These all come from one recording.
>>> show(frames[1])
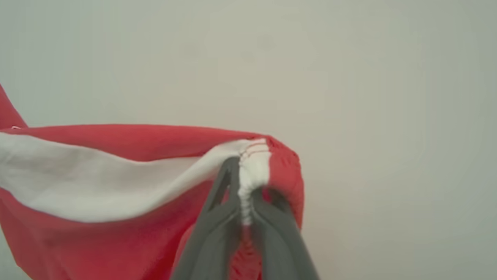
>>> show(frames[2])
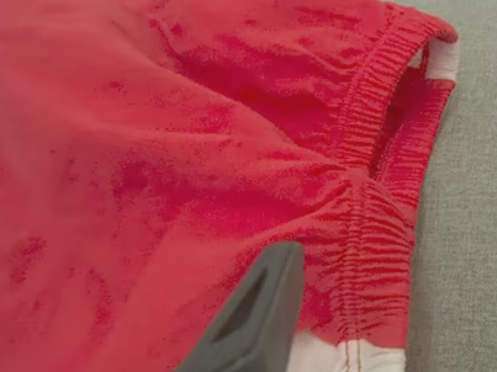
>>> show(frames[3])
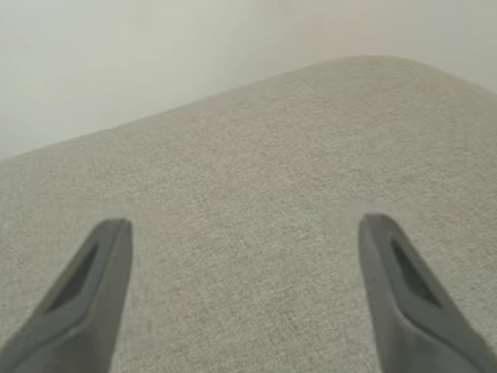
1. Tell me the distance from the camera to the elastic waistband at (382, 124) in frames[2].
The camera is 9.8 inches from the elastic waistband at (382, 124) in frames[2].
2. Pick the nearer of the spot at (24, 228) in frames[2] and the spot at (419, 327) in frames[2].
The spot at (419, 327) in frames[2], by the look of it.
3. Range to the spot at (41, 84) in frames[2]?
Roughly 9.4 inches from the viewpoint.
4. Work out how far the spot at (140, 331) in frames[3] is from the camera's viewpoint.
Maybe 9.7 inches.
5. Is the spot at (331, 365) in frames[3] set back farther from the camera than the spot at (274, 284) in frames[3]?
No.
